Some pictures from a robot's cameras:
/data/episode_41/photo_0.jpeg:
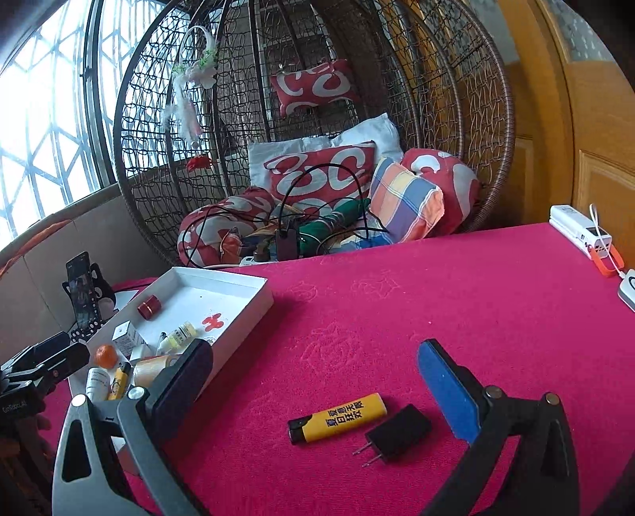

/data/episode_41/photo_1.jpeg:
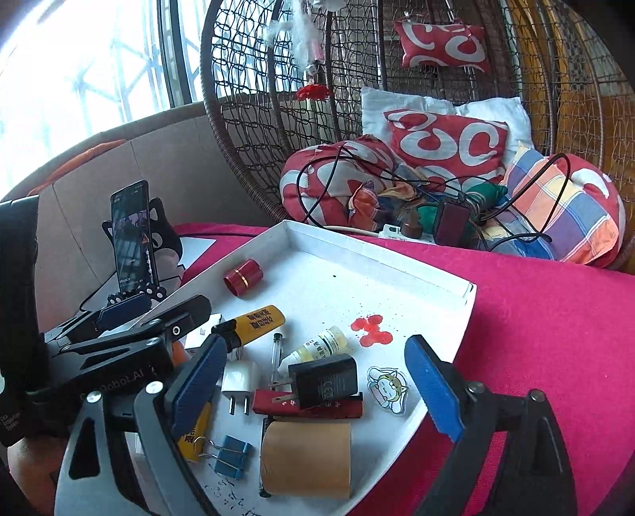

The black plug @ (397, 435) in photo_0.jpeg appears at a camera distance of 13.3 cm.
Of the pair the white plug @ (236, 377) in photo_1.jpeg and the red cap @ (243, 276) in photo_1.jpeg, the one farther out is the red cap.
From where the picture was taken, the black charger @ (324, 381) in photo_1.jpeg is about 14.5 cm away.
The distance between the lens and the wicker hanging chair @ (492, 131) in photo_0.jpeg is 35.9 cm.
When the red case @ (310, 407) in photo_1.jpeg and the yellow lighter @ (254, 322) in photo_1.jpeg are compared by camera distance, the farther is the yellow lighter.
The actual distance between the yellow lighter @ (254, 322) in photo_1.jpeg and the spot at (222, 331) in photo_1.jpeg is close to 2.9 cm.
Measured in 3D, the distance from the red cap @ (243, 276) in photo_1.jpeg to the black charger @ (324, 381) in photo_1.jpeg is 16.4 cm.
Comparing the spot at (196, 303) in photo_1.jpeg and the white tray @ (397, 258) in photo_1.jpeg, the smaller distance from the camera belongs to the spot at (196, 303) in photo_1.jpeg.
